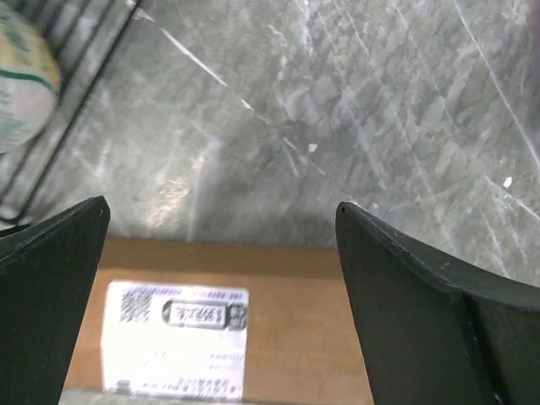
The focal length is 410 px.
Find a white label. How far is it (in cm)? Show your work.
Pixel: (173, 339)
Opposite edges: (102, 336), (245, 346)
Size in the image = √((245 − 102)² + (346 − 336)²) = 143 px
Physical size ≈ 7.6 cm
Distance from the camera = focal length × physical size ÷ size in the image = 410 × 7.6 ÷ 143 = 21.8 cm
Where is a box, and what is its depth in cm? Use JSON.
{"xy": [305, 360], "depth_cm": 21.2}
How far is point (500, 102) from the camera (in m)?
0.290
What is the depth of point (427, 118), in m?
0.291
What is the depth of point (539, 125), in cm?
28.9
